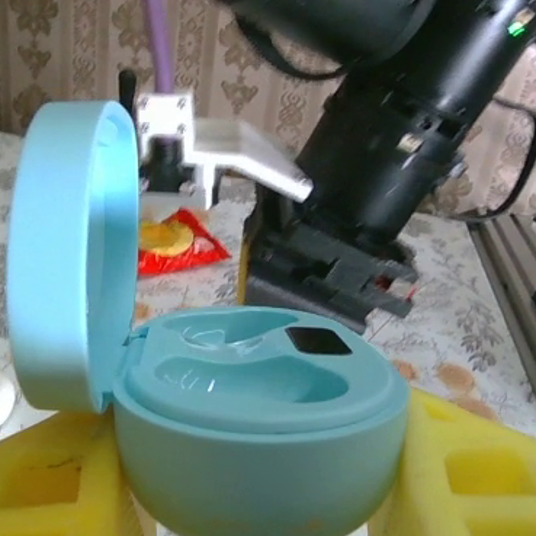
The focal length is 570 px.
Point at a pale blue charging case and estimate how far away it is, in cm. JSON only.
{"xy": [263, 417], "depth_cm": 6.0}
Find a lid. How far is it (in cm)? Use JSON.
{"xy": [71, 254], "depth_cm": 5.6}
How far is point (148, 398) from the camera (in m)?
0.064
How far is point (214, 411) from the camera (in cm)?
6.0
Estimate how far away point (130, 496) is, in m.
0.068
